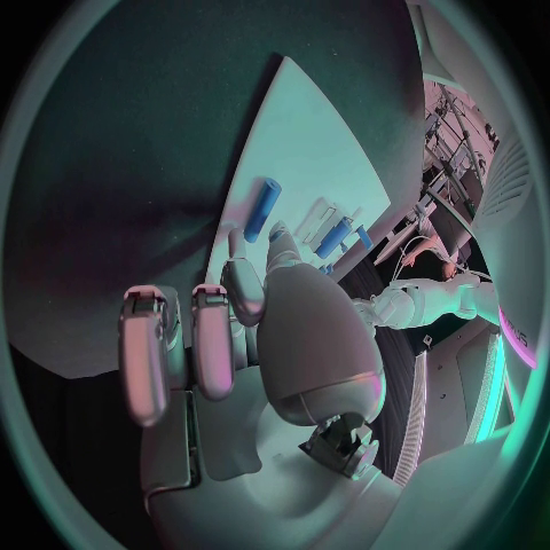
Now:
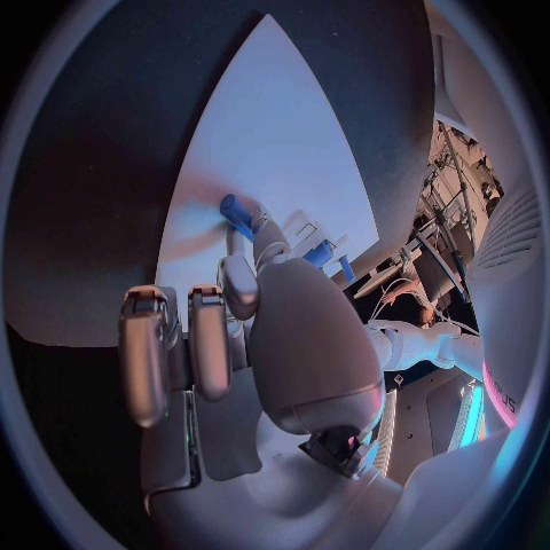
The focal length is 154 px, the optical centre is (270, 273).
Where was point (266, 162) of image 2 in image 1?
[292, 167]
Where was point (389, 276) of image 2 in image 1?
[406, 236]
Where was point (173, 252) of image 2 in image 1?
[221, 255]
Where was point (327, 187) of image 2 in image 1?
[340, 173]
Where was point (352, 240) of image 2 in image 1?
[366, 210]
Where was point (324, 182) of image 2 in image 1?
[338, 170]
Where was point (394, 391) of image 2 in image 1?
[424, 353]
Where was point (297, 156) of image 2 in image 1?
[315, 157]
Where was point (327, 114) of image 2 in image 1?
[334, 118]
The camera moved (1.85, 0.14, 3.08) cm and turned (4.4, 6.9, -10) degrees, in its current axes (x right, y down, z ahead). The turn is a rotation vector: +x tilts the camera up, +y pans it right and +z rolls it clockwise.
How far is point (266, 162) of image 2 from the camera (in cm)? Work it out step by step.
In image 1: (292, 167)
Lens distortion: too large to triangulate
Estimated depth ~ 9.5 cm
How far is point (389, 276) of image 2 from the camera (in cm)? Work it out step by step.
In image 1: (406, 236)
Lens distortion: too large to triangulate
Estimated depth ~ 136.7 cm
